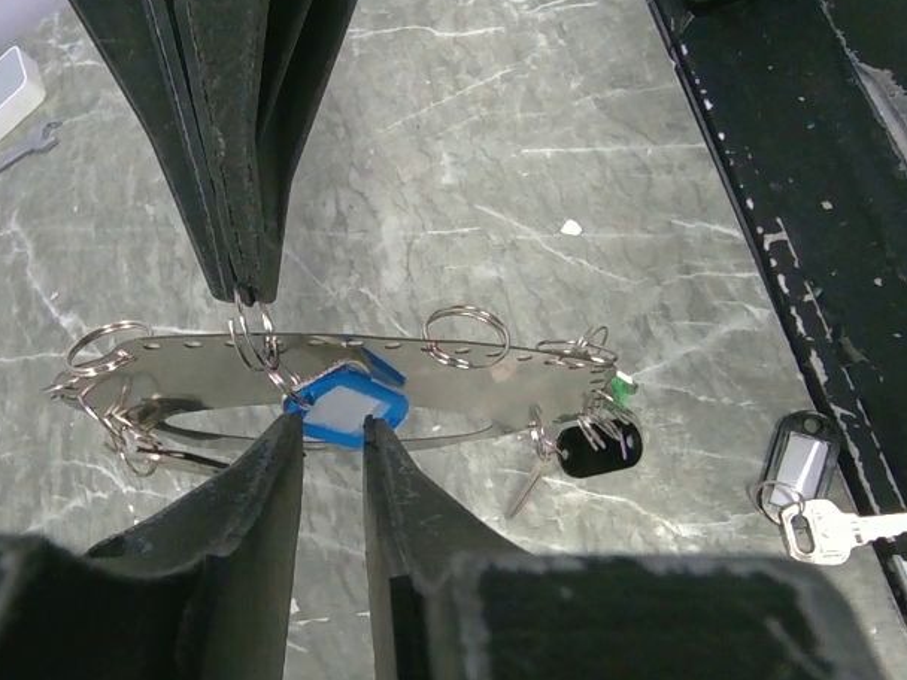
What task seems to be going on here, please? Grippers appear to be handling a tag attached by a ring to a metal strip fitted with key rings.
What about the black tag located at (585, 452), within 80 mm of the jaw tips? No.
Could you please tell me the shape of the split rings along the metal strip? Round, like small hoops
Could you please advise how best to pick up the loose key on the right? Grip it gently by its head
